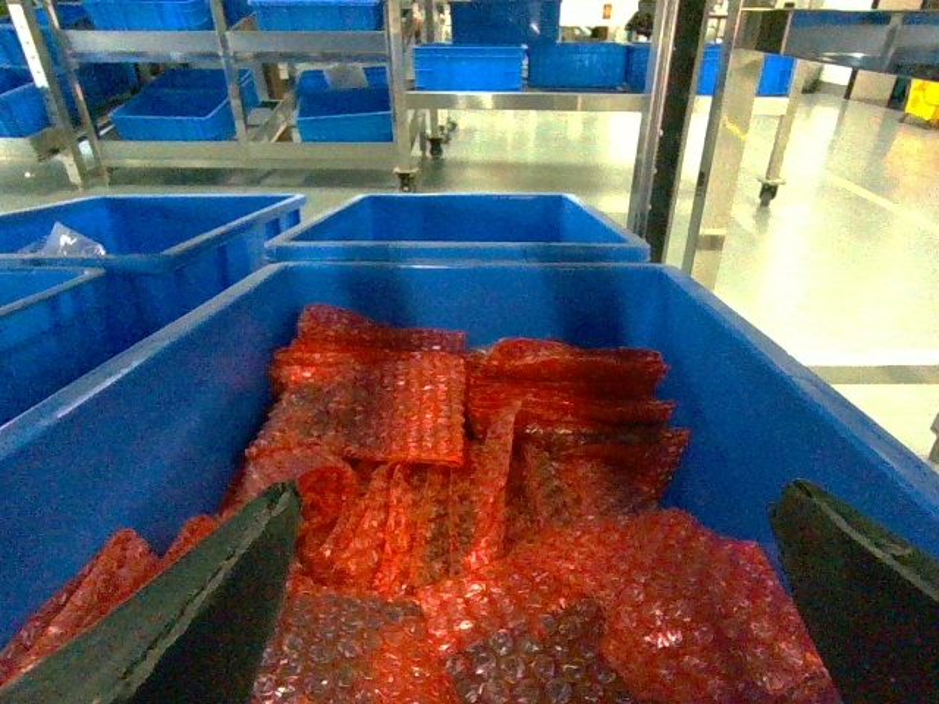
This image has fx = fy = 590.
Would you say the longer ribbed blue bin seen at (x=138, y=446) is less than 0.6 meters from the gripper's fingertips? Answer: yes
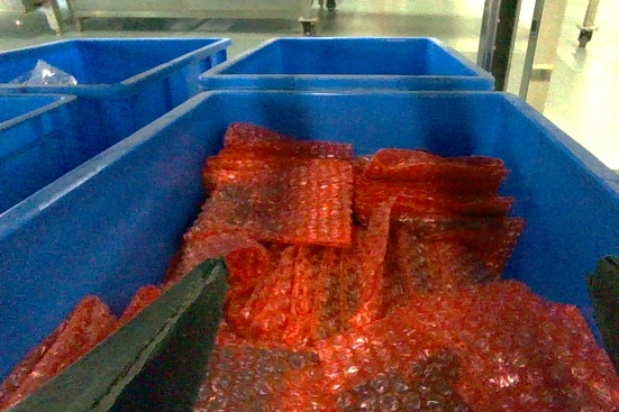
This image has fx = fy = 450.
Would you say the longer ribbed blue bin seen at (x=99, y=234) is less than 0.1 meters from the gripper's fingertips? Answer: no
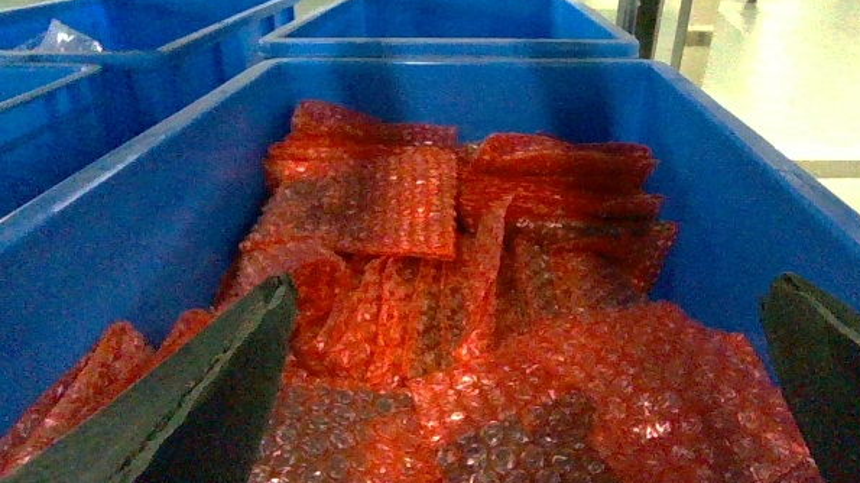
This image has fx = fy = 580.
Would you say the longer ribbed blue bin seen at (x=149, y=226) is less than 0.1 meters from the gripper's fingertips? Answer: no
